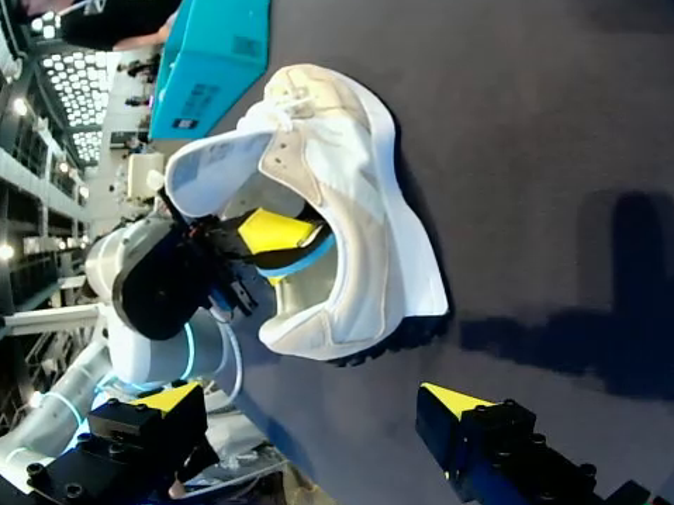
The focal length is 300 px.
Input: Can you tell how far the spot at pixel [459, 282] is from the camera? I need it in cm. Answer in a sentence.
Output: From the lens, the spot at pixel [459, 282] is about 19.8 cm away.
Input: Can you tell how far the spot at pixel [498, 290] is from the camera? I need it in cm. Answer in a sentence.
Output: From the lens, the spot at pixel [498, 290] is about 17.5 cm away.
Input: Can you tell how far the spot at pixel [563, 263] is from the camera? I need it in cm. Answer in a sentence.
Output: From the lens, the spot at pixel [563, 263] is about 14.0 cm away.
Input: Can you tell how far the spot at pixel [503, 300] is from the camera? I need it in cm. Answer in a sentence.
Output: From the lens, the spot at pixel [503, 300] is about 17.2 cm away.
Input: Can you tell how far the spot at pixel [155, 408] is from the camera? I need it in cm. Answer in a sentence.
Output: From the lens, the spot at pixel [155, 408] is about 6.4 cm away.
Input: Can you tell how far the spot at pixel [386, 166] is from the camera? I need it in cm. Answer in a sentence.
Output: From the lens, the spot at pixel [386, 166] is about 21.0 cm away.
